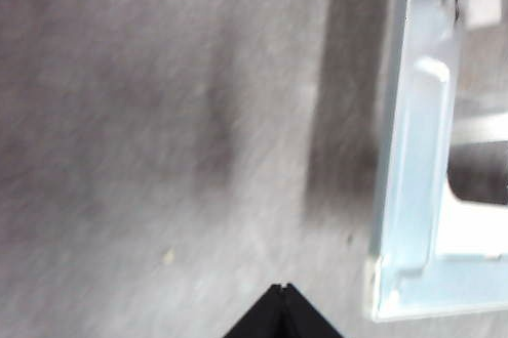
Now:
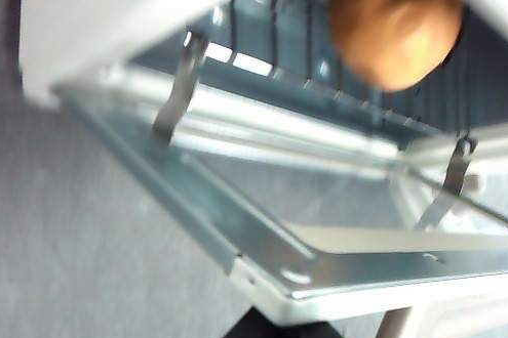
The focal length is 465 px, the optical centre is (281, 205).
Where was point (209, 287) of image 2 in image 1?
[474, 144]
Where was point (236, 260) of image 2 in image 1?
moved
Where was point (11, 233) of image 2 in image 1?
[317, 23]
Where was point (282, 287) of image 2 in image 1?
moved
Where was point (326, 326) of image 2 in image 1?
on the gripper
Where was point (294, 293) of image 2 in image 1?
moved
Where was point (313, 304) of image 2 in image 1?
moved
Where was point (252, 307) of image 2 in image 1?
on the gripper
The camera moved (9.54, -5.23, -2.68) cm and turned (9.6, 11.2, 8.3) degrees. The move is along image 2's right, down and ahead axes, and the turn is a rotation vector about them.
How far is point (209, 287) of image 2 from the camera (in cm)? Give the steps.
Same point in image 1: (474, 144)
Lens distortion: small
Without the rotation = (474, 144) rotated by (-9.6, -11.2, -8.3) degrees = (368, 204)
Disparity in x = 368 - 209 = 159 px
Pixels from centre = 368 - 281 = 87 px
Depth = (focal length × move right - pixels from centre × move ahead) / disparity = (465 × 9.54 - 87 × (-2.68)) / 159 = (4436.1 - (-233.16)) / 159 = 4669.26 / 159 = 29.4 cm
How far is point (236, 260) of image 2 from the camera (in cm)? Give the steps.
Same point in image 1: it moved, so can't triangulate
Depth ≈ 10.6 cm
